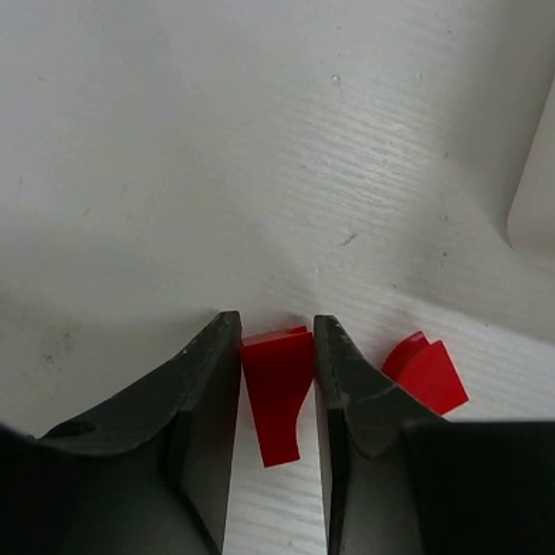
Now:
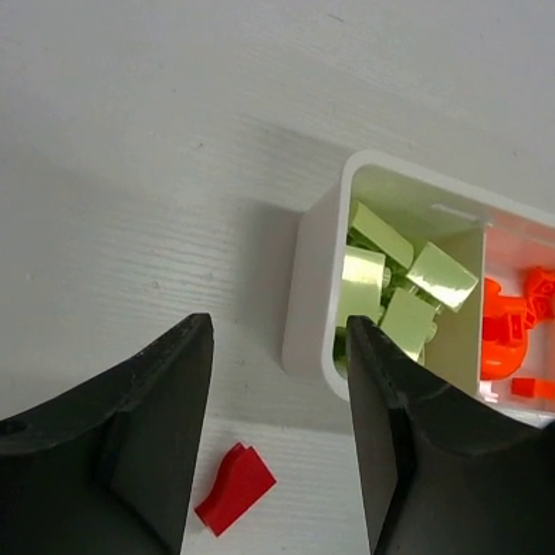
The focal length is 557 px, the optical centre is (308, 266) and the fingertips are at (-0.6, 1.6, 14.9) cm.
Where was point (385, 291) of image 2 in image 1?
out of view
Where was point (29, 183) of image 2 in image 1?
out of view
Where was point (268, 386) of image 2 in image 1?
[476, 261]
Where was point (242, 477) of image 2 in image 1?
[420, 383]
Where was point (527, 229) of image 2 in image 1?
out of view
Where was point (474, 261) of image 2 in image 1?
out of view
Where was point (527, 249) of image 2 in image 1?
out of view
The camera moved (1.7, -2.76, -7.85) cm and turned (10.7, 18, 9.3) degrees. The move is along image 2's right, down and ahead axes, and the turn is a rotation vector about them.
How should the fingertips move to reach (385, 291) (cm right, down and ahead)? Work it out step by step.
Match in image 1: out of view, so can't triangulate
Depth: about 22.6 cm
Right of the camera = (x - centre x) * depth / focal length = (385 - 308) * 22.6 / 557 = 3.1 cm
Down from the camera = (y - centre y) * depth / focal length = (291 - 266) * 22.6 / 557 = 1.0 cm
Offset = (right, down, depth) - fingertips = (3.1, 1.0, 22.6) - (-0.6, 1.6, 14.9) = (3.7, -0.6, 7.7) cm
Between the fingers? no
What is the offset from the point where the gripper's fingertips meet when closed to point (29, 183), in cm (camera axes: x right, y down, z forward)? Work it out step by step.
Match in image 1: out of view, so can't triangulate
Depth: about 22.0 cm
Right of the camera = (x - centre x) * depth / focal length = (29 - 308) * 22.0 / 557 = -11.0 cm
Down from the camera = (y - centre y) * depth / focal length = (183 - 266) * 22.0 / 557 = -3.3 cm
Offset = (right, down, depth) - fingertips = (-11.0, -3.3, 22.0) - (-0.6, 1.6, 14.9) = (-10.4, -4.9, 7.1) cm
Between the fingers? no
